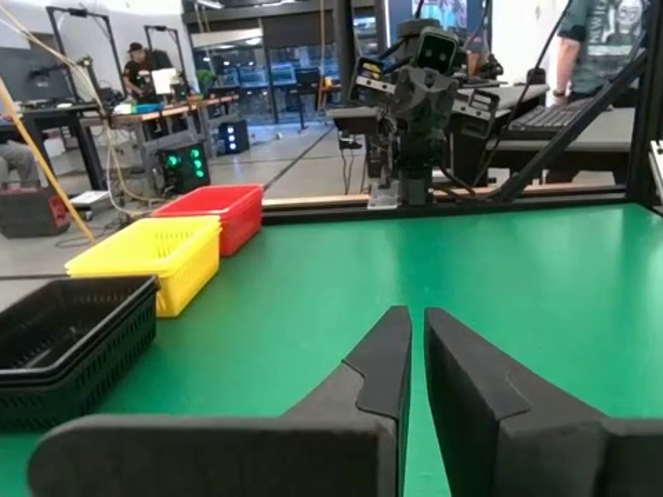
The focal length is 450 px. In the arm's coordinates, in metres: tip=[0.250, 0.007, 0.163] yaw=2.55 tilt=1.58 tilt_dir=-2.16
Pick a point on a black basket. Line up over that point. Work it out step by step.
Black basket: at (14, 395)
Going straight down, the gripper lands: below the image
Gap right in the image ~ -0.269 m
Gap up in the image ~ 0.155 m
Image right, in the arm's axes = (cos(yaw), sin(yaw)) = (cos(2.55), sin(2.55)) = (-0.830, 0.558)
Image up, in the arm's axes = (-sin(yaw), cos(yaw)) = (-0.558, -0.830)
Move = gap right * image right + gap up * image up = -0.269 * (-0.830, 0.558) + 0.155 * (-0.558, -0.830) = (0.137, -0.279) m
Target = tip + move = (0.250, 0.007) + (0.137, -0.279) = (0.387, -0.272) m
Length of the move = sqrt(0.137**2 + (-0.279)**2) = 0.311 m
Lined up before the move (within 0.02 m)? 0.311 >= 0.02, so no
